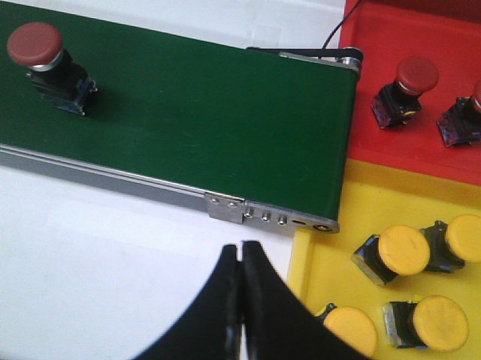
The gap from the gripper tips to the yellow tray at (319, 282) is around 248mm.
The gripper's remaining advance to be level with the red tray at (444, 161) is 270mm.
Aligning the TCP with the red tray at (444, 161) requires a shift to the right.
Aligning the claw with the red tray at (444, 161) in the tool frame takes 209mm right and 55mm down.
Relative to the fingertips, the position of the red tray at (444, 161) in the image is higher.
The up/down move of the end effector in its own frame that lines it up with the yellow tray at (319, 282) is 146mm down.
